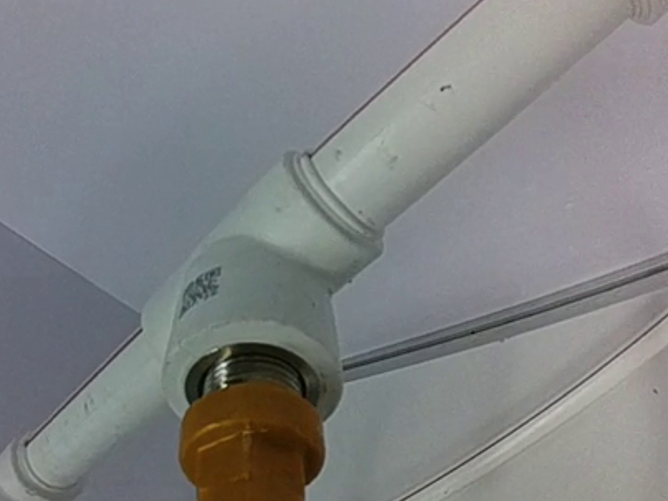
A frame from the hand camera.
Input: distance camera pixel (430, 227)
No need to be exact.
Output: 56 centimetres
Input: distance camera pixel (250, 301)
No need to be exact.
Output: 11 centimetres
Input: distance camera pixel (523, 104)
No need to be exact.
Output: 12 centimetres
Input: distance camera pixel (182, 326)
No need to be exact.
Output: 11 centimetres
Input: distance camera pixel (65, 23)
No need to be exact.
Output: 45 centimetres
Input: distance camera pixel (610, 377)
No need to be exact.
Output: 45 centimetres
